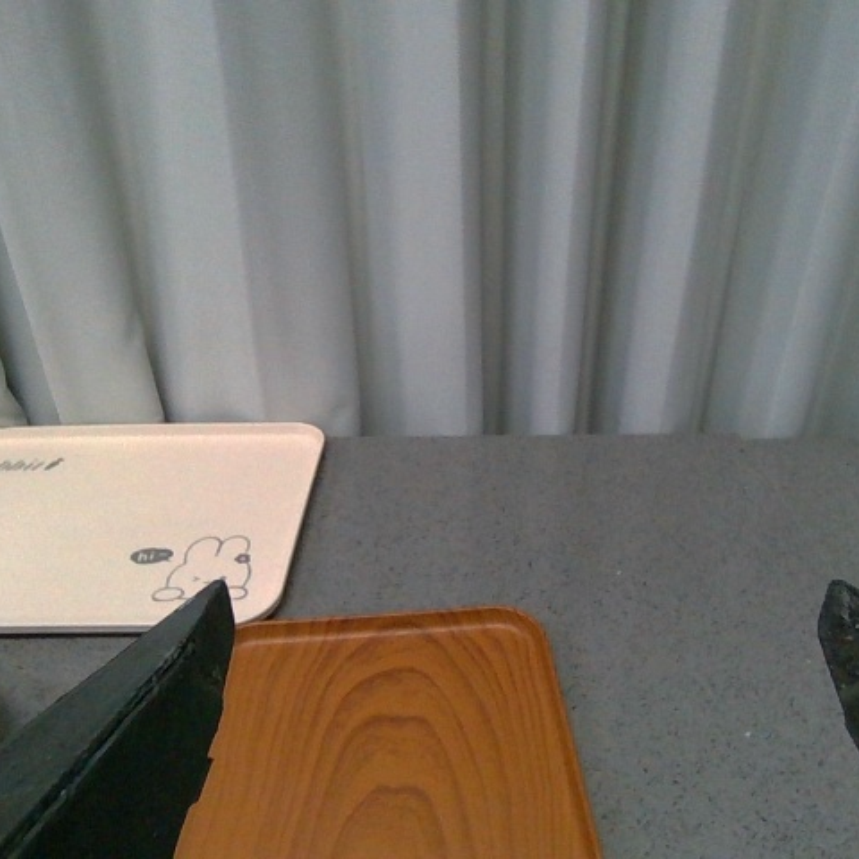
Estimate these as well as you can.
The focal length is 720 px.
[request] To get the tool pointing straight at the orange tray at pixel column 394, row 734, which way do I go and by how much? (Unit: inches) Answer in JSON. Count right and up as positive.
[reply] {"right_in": -1.7, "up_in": -10.9}
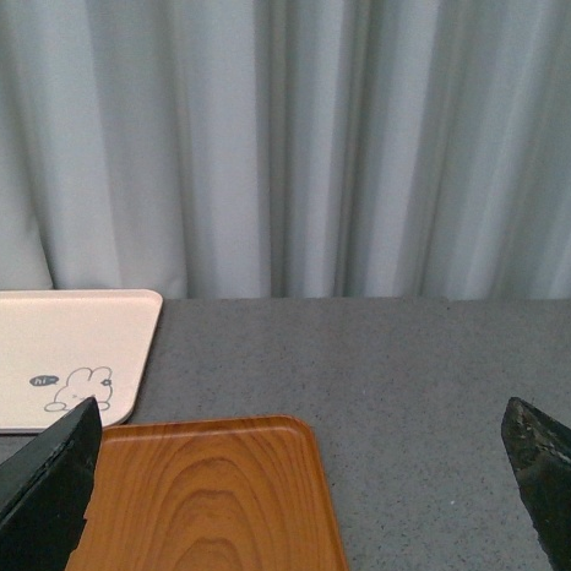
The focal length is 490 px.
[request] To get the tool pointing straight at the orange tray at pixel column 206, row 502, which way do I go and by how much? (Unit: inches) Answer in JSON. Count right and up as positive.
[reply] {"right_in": -1.8, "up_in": -10.9}
